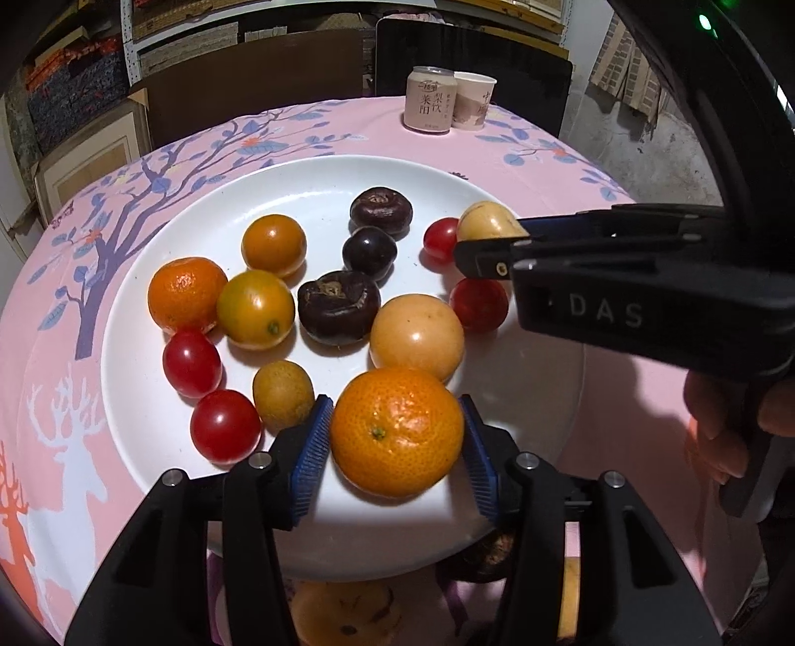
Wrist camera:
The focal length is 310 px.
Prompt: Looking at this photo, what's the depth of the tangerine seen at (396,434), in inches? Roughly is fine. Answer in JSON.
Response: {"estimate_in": 3}

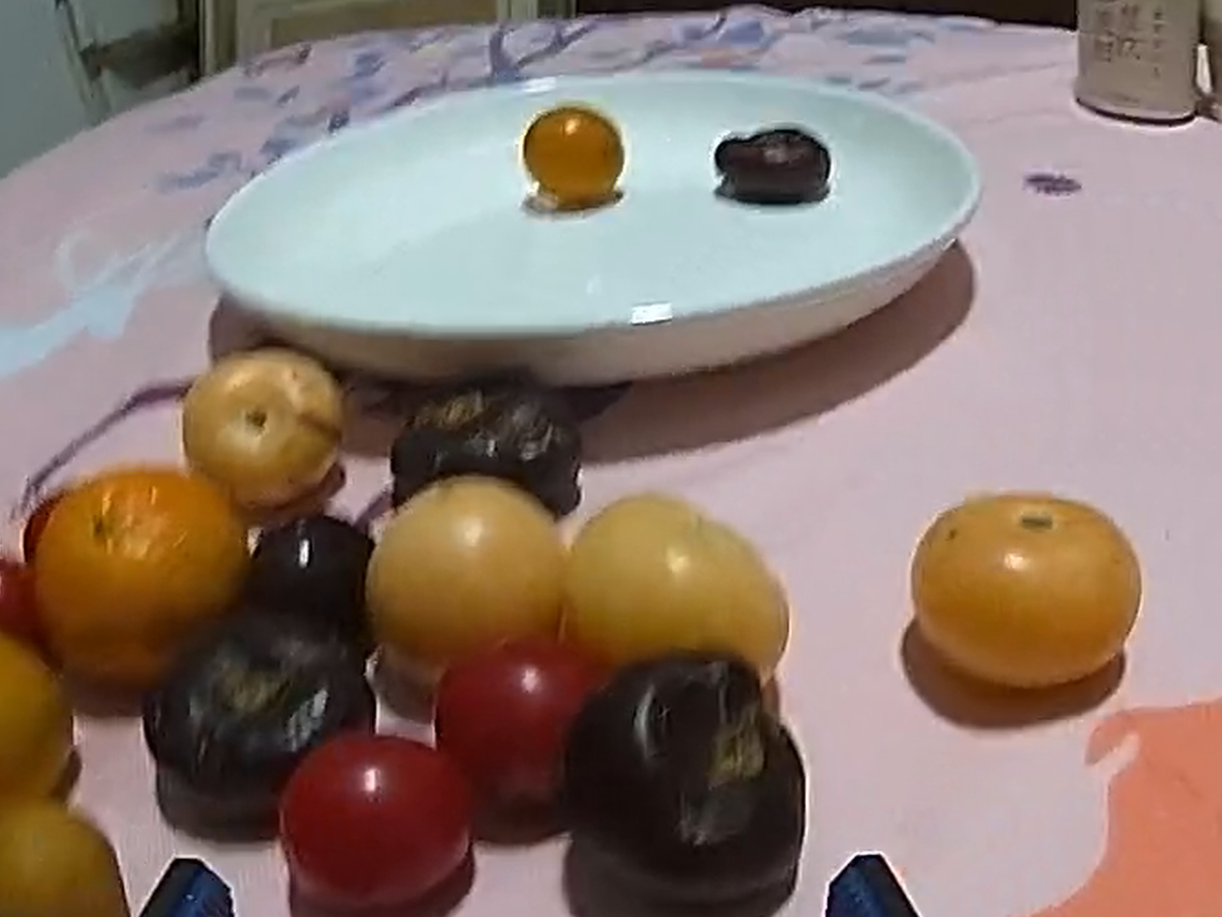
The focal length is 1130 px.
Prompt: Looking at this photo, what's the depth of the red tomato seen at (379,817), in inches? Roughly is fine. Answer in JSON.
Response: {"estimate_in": 7}

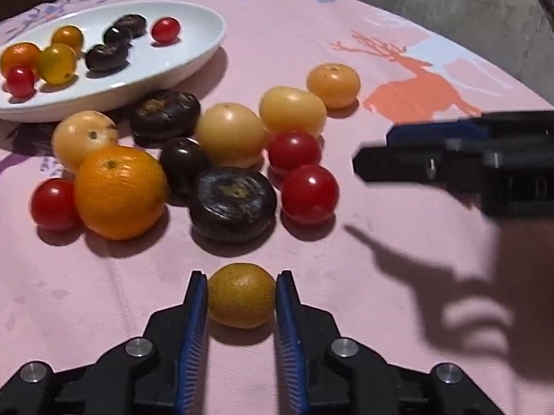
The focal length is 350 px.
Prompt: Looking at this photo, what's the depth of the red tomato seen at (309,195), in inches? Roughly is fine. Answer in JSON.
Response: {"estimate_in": 6}

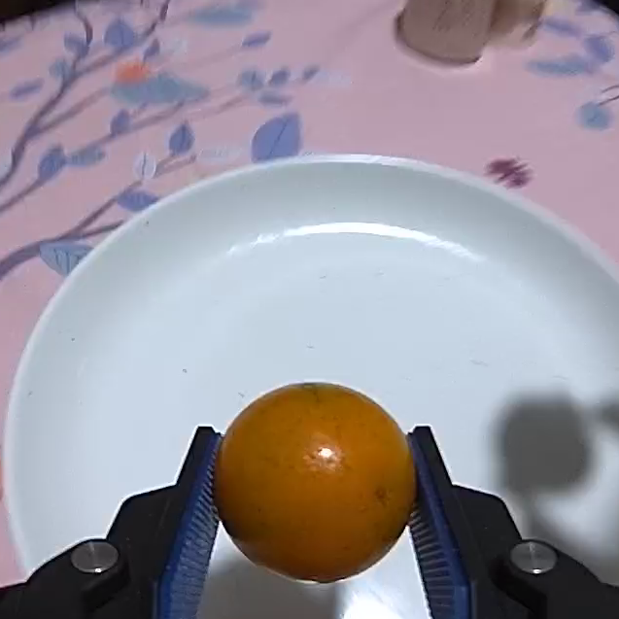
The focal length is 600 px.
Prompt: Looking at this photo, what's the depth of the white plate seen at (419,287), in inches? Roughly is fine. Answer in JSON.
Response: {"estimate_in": 11}

